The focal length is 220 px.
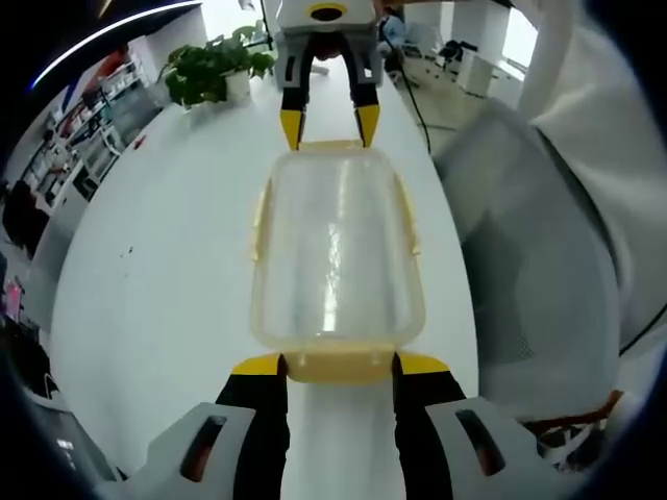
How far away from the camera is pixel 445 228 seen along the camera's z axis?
29.5cm

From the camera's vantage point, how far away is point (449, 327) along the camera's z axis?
23.0 cm

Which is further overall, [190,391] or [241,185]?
[241,185]

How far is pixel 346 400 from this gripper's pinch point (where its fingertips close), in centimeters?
13.3

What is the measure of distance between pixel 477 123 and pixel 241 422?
435 millimetres

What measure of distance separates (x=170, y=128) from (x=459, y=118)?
2595mm

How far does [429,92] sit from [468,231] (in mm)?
3031

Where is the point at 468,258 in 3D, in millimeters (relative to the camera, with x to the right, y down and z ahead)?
(197, 12, 297)

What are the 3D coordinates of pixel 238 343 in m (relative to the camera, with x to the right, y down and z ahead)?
(-0.122, 0.111, 0.230)

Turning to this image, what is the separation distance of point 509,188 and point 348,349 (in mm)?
301

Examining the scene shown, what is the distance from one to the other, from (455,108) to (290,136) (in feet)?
9.320

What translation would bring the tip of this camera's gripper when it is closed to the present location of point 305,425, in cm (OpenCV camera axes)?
(-3.4, 14.1, 6.0)

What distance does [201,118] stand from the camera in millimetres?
543

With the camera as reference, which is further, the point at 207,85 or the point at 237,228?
the point at 207,85

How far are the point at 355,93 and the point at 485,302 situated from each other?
0.297 metres

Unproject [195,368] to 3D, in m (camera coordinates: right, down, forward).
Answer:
(-0.187, 0.152, 0.211)

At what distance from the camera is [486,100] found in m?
0.252

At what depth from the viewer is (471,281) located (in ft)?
0.918

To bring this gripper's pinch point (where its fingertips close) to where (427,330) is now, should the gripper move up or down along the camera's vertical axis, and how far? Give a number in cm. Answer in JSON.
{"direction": "down", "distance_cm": 4.2}

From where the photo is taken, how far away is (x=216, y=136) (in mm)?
454

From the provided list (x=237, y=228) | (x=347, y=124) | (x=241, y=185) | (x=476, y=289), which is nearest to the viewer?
(x=476, y=289)

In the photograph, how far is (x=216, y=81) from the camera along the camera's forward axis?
43.8 cm

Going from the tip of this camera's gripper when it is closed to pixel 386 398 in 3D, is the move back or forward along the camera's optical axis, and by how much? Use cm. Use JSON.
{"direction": "forward", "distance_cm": 7.3}

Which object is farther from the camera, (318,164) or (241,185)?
(241,185)

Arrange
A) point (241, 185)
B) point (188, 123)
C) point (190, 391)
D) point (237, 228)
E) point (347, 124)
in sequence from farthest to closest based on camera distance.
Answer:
point (188, 123)
point (347, 124)
point (241, 185)
point (237, 228)
point (190, 391)

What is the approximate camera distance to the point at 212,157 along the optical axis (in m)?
0.407

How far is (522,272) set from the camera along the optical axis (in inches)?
8.01
